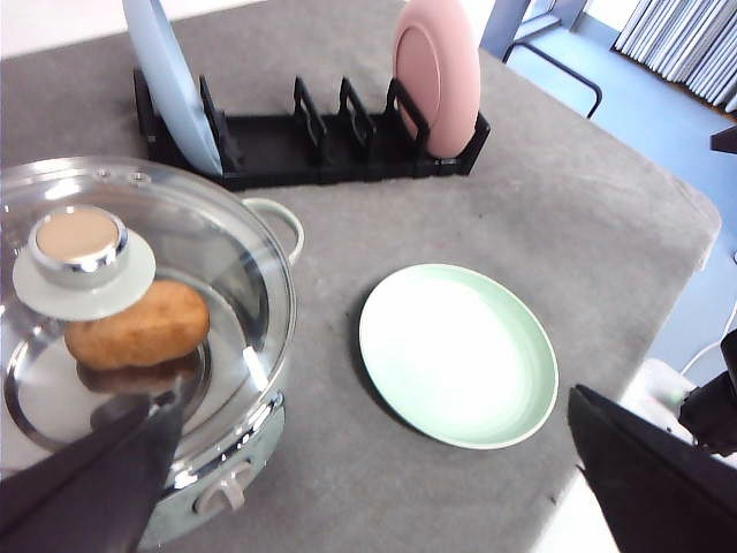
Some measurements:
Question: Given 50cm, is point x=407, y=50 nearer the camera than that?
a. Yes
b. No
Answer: b. No

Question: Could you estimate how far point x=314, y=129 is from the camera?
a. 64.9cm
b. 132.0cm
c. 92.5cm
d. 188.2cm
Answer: a. 64.9cm

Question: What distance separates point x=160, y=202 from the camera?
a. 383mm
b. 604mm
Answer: a. 383mm

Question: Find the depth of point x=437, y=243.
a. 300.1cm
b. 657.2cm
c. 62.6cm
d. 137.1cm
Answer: c. 62.6cm

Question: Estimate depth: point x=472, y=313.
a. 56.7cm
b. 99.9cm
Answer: a. 56.7cm

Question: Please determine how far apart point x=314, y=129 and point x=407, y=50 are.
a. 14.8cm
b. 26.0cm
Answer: a. 14.8cm

